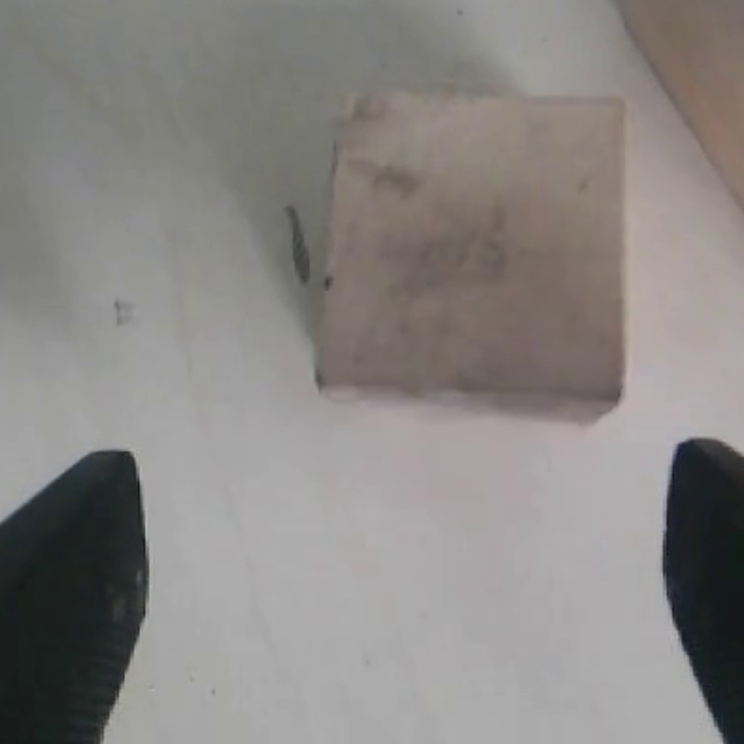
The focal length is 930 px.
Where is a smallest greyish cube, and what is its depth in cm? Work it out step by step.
Position in the image: (474, 253)
Edge pixels: (464, 393), (474, 95)
Size in the image = sqrt((474 - 464)**2 + (393 - 95)**2) = 298 px
True size ~ 4.0 cm
Distance from the camera = focal length * true size / size in the image = 930 * 4.0 / 298 = 12.5 cm
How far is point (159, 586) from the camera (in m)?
0.15
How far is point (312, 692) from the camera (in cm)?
14.3
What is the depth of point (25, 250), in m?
0.17
